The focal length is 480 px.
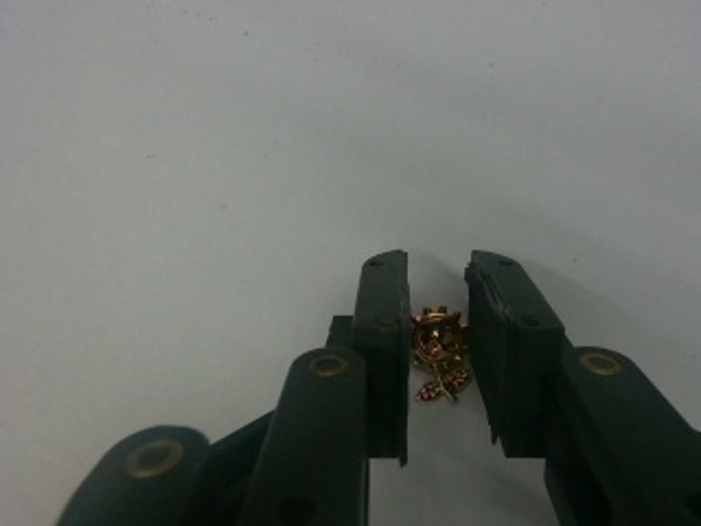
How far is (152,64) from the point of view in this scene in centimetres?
13.8

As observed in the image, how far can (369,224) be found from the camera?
0.117 m

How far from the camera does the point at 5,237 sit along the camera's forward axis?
13.4 centimetres

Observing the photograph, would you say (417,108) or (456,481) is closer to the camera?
(456,481)

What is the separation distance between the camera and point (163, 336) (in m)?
0.120

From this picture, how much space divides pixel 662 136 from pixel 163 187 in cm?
12.7

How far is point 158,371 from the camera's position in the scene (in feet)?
0.388

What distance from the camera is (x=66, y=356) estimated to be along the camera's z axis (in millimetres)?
123

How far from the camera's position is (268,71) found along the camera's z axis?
132 mm

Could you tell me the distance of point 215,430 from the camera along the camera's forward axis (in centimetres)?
11.3

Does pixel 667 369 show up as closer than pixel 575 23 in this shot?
Yes

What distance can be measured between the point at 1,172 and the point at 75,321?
49 millimetres

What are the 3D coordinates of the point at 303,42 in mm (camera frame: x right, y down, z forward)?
(-13, -61, 132)

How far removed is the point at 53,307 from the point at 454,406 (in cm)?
10.2

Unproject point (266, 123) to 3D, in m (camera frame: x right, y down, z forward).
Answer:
(-0.022, -0.037, 0.128)

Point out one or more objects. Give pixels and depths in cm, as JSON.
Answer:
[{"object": "small gold flower-shaped brooch", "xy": [437, 353], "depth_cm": 8.9}]

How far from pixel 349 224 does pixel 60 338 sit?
7.7 cm
